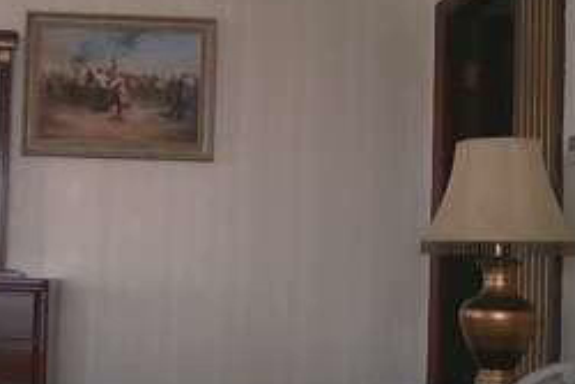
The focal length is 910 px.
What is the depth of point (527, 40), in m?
2.873
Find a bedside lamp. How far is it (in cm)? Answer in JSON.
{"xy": [500, 208], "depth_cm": 241.3}
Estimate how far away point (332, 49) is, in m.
3.829
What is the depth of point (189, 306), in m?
3.740
